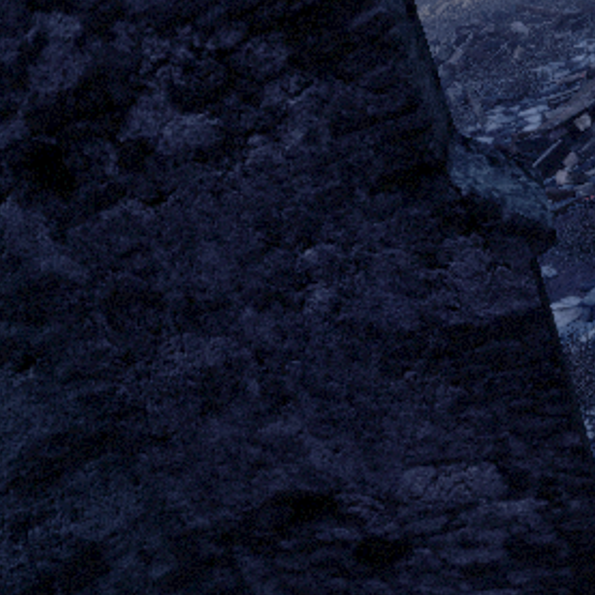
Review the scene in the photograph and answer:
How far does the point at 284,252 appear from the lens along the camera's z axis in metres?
2.30

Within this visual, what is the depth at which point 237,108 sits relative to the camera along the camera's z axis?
2.13m

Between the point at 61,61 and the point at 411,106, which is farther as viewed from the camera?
the point at 61,61

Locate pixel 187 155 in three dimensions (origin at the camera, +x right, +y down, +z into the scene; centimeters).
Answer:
(-34, -44, 222)

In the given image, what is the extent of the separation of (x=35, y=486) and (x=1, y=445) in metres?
0.22

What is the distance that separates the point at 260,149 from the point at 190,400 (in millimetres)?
1026

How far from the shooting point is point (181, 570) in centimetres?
304

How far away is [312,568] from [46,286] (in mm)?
1626

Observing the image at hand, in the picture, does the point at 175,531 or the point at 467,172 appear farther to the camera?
the point at 175,531

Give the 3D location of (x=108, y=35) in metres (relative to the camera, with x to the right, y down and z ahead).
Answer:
(-0.56, -0.77, 2.10)

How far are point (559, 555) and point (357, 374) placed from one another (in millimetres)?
1140

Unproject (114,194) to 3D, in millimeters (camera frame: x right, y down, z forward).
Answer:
(-602, -337, 2323)

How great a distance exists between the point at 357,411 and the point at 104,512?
1166mm

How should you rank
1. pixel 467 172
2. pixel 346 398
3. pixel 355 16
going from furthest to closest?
pixel 346 398
pixel 467 172
pixel 355 16

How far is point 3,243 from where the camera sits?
2.47 meters

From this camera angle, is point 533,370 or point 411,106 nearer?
point 411,106

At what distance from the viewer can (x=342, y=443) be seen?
2607 millimetres

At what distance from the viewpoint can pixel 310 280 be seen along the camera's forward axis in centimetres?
232

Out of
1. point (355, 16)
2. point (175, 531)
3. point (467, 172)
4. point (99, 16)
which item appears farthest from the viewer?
point (175, 531)

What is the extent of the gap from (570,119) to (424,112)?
794cm

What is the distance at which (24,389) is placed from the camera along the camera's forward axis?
8.54ft

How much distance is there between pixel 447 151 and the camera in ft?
7.35

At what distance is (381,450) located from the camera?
8.49 feet
